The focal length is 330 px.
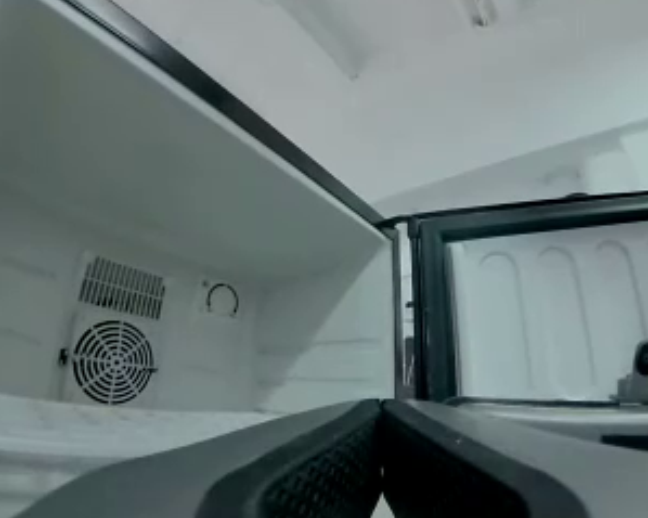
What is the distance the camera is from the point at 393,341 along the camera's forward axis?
329 millimetres

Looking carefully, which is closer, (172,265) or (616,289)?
(616,289)

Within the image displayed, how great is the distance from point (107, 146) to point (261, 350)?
1.028 ft

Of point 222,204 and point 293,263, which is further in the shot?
point 293,263

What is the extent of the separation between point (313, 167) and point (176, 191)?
0.388ft

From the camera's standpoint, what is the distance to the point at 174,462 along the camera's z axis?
0.234 ft

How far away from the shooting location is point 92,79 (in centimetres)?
16.1

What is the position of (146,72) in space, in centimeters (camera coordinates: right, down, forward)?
(-10.3, -10.3, 16.2)

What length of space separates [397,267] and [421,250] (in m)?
0.036

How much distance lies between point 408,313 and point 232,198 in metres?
0.208

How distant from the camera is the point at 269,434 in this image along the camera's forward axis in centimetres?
8.6

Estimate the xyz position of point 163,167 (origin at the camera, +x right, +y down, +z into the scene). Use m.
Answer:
(-0.125, -0.069, 0.241)

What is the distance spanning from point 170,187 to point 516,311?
336mm

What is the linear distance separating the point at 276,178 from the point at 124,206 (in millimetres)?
157

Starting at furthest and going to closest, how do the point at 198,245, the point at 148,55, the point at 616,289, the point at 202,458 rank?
the point at 198,245
the point at 616,289
the point at 148,55
the point at 202,458

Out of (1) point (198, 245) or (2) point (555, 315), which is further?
(1) point (198, 245)

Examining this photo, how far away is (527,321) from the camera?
10.83 inches

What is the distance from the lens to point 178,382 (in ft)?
1.194

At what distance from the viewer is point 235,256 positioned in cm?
39.7

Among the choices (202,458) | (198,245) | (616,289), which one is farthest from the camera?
(198,245)

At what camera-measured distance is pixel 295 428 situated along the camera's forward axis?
9.1 centimetres

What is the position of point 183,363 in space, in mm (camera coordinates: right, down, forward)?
(-168, 122, 374)

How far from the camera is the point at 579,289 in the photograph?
10.32 inches
